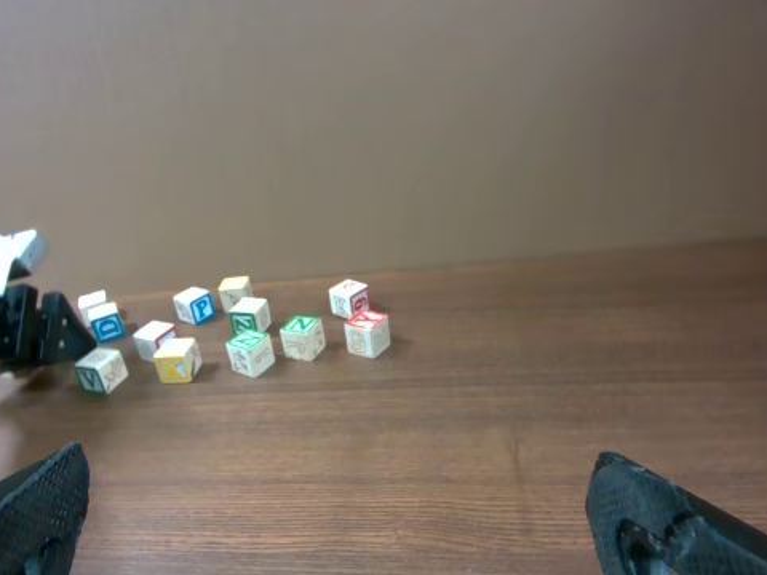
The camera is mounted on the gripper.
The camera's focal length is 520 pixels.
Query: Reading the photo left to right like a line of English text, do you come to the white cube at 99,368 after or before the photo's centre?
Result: before
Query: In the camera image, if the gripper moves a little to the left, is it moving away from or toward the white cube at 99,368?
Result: toward
